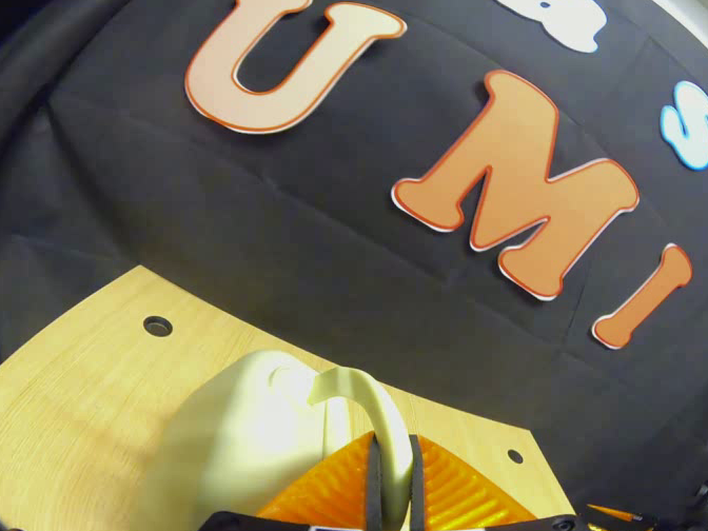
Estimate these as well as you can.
Input: What's the distance to point 218,194 from the camera position?
[A] 0.596 m [B] 0.295 m [C] 0.146 m [D] 0.072 m
Output: [A] 0.596 m
Input: What's the distance to point 456,283 from the camera position?
[A] 2.440 m [B] 0.306 m [C] 0.612 m [D] 1.222 m
Output: [C] 0.612 m
Input: What's the distance to point 562,262 from the camera position?
[A] 0.554 m [B] 2.262 m [C] 1.416 m [D] 0.886 m
Output: [A] 0.554 m
